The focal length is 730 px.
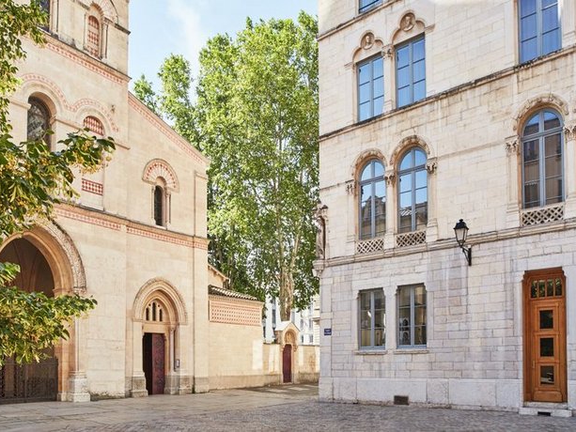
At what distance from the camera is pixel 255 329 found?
1247 inches

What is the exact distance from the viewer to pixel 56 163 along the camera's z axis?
22.3ft

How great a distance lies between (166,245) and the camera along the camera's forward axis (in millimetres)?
27052

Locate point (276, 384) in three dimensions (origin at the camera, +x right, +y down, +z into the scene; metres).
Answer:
(-0.51, 7.62, 33.15)

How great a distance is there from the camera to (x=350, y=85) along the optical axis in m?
21.6

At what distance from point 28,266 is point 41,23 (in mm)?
18000

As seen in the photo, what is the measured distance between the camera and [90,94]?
2416 cm

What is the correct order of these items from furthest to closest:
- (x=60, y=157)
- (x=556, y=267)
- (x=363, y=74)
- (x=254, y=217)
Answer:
(x=254, y=217)
(x=363, y=74)
(x=556, y=267)
(x=60, y=157)

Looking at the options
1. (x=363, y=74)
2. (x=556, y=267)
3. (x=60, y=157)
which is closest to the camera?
(x=60, y=157)

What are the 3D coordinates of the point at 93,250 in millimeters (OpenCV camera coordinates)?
(-6187, 1091, 23256)

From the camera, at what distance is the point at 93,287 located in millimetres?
23085

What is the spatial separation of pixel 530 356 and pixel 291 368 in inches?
800

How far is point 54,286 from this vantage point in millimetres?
24384

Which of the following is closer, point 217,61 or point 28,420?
point 28,420

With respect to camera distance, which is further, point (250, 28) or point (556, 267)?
point (250, 28)

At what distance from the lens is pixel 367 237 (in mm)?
20730

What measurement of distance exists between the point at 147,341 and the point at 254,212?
10510 millimetres

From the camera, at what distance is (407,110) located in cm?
1981

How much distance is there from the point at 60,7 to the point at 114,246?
7878 mm

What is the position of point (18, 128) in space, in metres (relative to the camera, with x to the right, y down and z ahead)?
(-7.87, -2.56, 21.29)

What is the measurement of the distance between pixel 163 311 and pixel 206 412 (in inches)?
377

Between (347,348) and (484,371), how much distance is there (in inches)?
180

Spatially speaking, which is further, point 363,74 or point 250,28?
point 250,28
